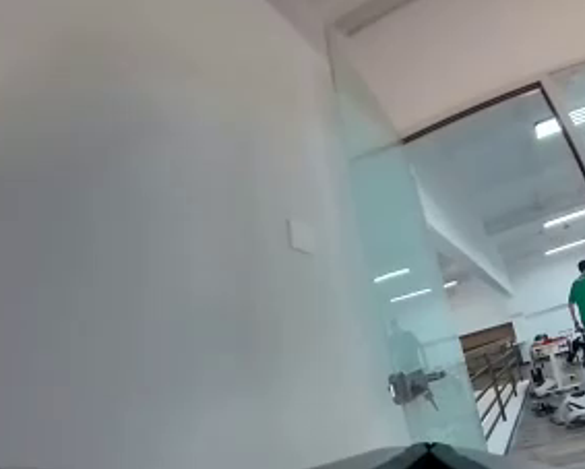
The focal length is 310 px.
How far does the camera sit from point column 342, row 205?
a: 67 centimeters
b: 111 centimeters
b
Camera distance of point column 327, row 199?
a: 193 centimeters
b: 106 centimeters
b
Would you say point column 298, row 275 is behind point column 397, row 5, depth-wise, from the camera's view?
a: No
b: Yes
a
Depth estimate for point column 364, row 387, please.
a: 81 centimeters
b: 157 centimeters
a
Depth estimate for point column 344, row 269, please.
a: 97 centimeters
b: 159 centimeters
a
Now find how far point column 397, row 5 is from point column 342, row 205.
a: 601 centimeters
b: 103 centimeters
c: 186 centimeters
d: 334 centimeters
c
